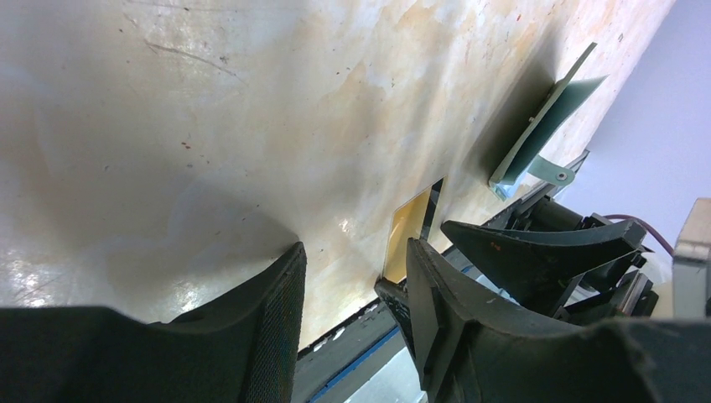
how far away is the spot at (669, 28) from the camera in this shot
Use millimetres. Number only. 600
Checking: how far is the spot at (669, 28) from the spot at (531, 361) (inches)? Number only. 31.6
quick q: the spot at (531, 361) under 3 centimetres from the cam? Nope
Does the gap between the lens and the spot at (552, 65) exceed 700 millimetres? Nope
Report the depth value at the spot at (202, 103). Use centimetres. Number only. 8.7
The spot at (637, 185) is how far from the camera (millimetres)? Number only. 685
